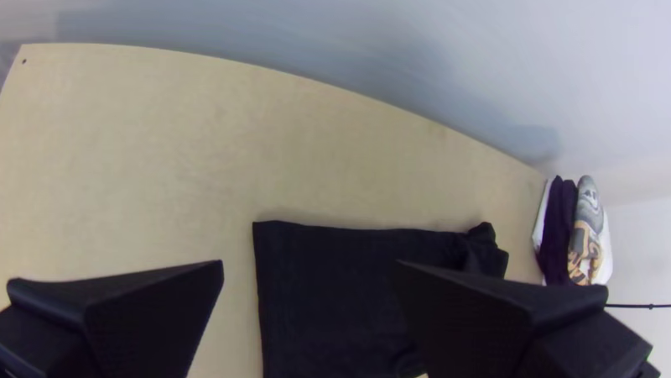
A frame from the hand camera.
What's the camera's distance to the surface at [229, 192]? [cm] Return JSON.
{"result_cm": 26.7}
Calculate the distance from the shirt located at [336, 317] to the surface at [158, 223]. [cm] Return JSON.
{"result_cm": 20.5}
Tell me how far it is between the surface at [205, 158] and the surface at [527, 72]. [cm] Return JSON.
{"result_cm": 53.3}
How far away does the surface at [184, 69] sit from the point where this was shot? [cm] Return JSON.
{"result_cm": 26.1}
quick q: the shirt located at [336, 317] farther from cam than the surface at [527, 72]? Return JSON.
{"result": false}
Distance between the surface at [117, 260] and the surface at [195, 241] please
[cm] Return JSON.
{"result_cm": 8.4}
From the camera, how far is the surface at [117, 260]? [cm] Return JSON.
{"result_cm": 20.8}
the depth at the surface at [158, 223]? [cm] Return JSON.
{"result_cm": 23.3}
